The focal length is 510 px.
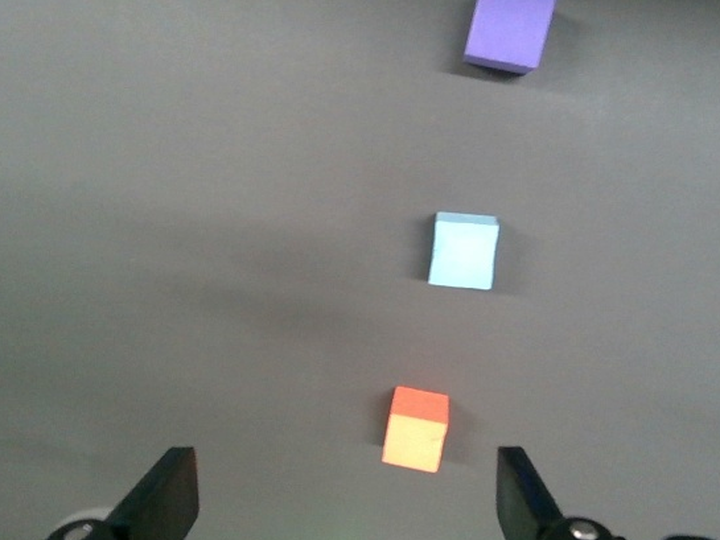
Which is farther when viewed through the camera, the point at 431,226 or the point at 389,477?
the point at 389,477

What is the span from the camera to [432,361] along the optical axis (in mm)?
577

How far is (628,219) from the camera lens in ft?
1.651

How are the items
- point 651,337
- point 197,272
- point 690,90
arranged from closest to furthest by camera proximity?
1. point 690,90
2. point 651,337
3. point 197,272

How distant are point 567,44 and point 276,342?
433 millimetres

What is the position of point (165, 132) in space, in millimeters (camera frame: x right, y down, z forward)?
(-209, -148, 556)

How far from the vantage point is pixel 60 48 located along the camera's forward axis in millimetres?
551

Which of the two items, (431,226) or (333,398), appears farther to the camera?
(333,398)

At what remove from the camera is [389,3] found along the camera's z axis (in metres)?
0.487

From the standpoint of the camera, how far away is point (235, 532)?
68.9 cm

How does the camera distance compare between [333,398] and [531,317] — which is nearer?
[531,317]

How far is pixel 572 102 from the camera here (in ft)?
1.586

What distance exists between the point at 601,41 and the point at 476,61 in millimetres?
119

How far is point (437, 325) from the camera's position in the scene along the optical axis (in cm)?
56.5

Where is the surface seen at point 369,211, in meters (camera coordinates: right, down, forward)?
(0.010, -0.061, 0.543)

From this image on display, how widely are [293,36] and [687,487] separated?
65.5 centimetres

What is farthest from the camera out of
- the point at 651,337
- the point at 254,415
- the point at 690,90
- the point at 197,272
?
the point at 254,415

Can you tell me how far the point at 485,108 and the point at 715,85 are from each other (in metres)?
0.206

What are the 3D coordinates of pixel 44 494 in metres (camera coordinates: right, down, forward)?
(-0.451, 0.321, 0.724)

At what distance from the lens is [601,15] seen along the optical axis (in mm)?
460

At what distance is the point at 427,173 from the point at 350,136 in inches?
3.42

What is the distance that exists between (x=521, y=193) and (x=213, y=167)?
32.5 cm

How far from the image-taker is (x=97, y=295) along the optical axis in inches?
24.57
